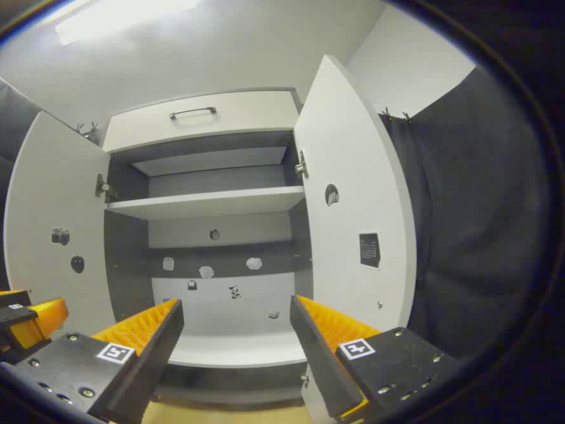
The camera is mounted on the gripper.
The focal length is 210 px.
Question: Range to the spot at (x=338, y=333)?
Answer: 3.6 inches

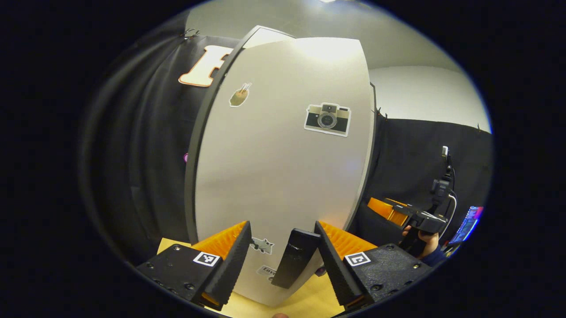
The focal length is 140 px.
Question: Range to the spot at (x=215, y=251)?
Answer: 3.0 inches

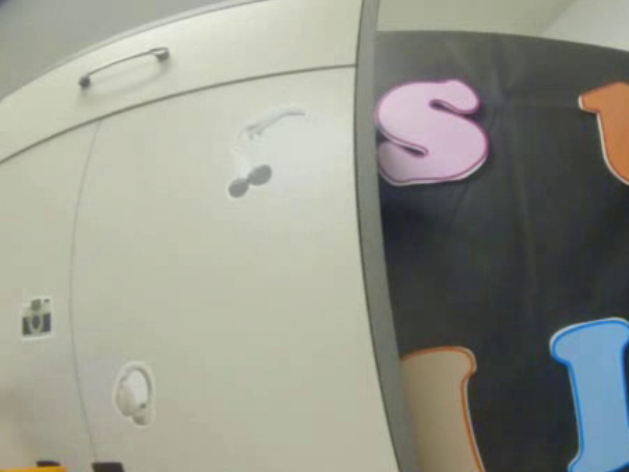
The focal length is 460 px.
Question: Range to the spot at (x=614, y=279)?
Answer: 22.3 inches

